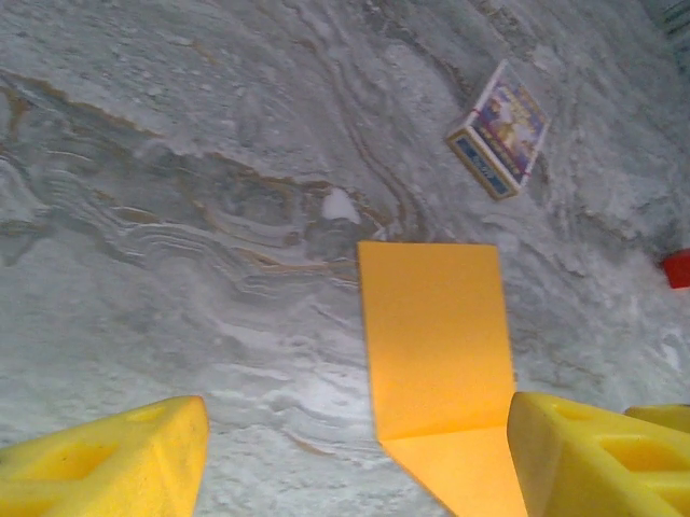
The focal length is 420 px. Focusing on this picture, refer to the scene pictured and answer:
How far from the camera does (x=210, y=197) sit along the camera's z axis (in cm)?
17.9

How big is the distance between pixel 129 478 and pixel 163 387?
0.319 ft

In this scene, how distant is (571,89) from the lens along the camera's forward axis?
39.4cm

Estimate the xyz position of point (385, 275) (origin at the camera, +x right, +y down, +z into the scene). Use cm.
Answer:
(1.8, 0.8, 22.2)

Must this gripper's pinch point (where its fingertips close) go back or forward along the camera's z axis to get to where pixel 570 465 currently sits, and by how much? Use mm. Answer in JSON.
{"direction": "back", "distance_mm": 25}

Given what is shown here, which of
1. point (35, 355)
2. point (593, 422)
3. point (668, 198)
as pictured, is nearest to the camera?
point (593, 422)

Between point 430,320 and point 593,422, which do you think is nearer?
point 593,422

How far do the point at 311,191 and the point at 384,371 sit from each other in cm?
9.5

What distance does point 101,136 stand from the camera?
161mm

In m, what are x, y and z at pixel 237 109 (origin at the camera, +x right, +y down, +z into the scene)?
(-0.052, -0.070, 0.196)

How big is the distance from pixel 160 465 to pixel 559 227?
325mm

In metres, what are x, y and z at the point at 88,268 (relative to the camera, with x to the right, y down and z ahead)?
(-0.093, 0.003, 0.149)

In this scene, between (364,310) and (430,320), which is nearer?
(364,310)

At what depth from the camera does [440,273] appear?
245 millimetres

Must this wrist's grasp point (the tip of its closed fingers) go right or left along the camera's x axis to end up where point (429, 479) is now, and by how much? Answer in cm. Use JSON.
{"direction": "right", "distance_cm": 3.8}

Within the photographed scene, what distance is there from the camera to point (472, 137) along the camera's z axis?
0.26m

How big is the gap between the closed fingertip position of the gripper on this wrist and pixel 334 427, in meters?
0.10

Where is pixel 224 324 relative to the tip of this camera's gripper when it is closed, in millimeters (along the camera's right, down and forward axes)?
(-52, -8, 78)

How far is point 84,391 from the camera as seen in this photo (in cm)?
14.0

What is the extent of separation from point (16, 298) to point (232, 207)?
8.3 cm

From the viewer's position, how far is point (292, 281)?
19.2 centimetres

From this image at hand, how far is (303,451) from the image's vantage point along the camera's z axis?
17.7cm

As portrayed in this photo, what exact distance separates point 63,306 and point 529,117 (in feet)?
0.99

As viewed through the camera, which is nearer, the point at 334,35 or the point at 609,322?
the point at 334,35

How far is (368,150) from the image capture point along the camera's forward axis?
235 millimetres

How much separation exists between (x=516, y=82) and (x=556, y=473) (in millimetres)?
296

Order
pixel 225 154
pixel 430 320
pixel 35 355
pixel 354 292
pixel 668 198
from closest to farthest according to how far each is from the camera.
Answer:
pixel 35 355
pixel 225 154
pixel 354 292
pixel 430 320
pixel 668 198
